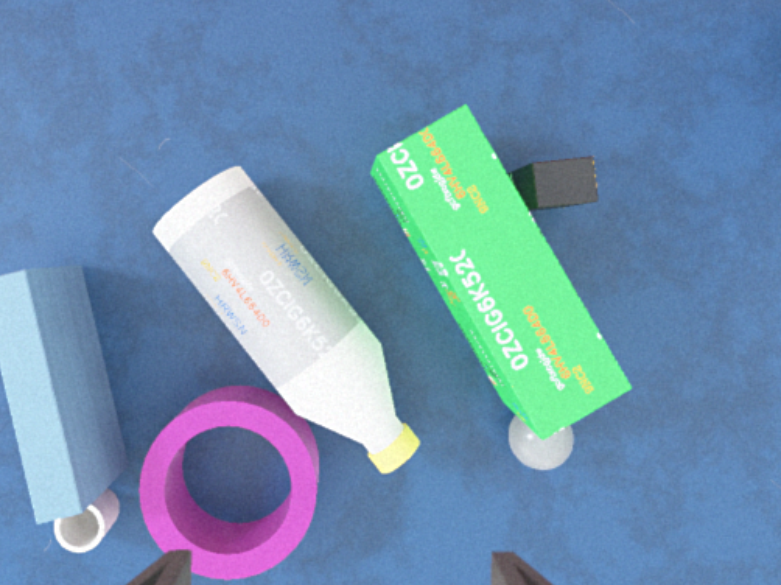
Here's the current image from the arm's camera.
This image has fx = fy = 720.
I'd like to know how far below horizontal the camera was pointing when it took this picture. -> 85 deg
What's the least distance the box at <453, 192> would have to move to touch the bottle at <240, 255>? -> 5.0cm
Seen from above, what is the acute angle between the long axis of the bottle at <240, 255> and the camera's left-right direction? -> 52 deg
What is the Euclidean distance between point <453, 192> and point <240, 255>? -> 12.6cm
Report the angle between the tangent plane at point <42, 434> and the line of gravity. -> 90 deg
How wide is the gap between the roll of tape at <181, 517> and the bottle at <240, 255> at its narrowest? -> 0.6cm
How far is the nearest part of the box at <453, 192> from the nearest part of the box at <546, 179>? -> 1.1cm
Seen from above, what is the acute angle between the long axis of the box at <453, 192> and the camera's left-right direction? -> 60 deg
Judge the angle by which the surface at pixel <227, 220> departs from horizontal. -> 18 deg
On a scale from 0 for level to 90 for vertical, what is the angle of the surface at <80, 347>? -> 90 deg
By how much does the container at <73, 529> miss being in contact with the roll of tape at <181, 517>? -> 3.0cm
